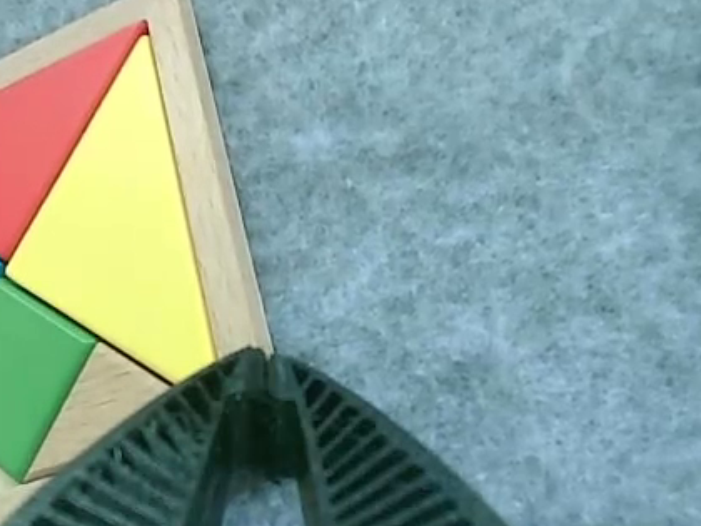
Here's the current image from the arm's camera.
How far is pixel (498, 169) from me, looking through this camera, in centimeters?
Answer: 15.5
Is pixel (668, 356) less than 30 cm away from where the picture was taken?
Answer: yep
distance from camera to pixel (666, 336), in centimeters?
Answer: 13.9
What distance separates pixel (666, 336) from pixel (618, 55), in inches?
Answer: 2.2
